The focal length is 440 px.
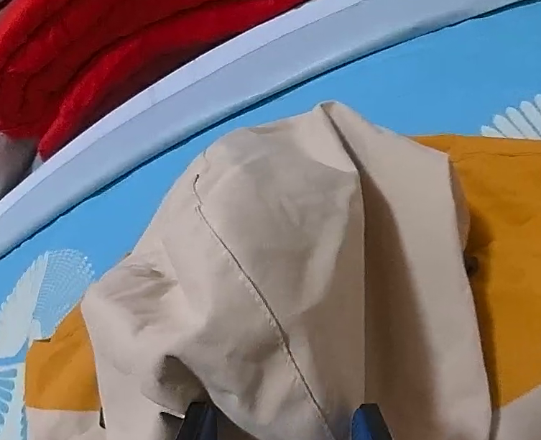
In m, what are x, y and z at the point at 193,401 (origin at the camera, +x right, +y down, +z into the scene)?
(-0.021, 0.048, 0.111)

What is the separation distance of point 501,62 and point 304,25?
242 mm

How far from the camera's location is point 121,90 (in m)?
0.629

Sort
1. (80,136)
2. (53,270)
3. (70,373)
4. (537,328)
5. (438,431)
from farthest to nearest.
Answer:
(80,136) → (53,270) → (70,373) → (537,328) → (438,431)

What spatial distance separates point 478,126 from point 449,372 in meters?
0.219

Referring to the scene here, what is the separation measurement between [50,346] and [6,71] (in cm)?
42.7

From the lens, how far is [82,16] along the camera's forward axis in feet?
1.676

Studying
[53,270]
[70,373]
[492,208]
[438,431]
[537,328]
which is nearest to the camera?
[438,431]

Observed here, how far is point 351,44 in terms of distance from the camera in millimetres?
440

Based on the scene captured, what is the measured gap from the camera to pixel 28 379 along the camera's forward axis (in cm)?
37.0

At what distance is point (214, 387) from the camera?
0.359 feet

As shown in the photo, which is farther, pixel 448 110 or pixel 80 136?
pixel 80 136

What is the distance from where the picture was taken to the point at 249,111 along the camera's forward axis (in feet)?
1.568

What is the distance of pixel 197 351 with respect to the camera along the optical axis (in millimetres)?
109

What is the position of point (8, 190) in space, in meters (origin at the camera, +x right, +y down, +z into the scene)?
(-0.483, -0.074, 0.723)

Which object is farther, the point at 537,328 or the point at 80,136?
the point at 80,136

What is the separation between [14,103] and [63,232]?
0.246 metres

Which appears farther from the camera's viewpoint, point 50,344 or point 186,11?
point 186,11

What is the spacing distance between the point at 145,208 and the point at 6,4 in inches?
19.13

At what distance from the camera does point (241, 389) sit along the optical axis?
11.1 cm

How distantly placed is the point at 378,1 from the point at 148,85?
0.347 meters

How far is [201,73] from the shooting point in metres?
0.541

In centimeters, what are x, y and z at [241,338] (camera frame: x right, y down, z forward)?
(-0.8, 3.1, 11.5)
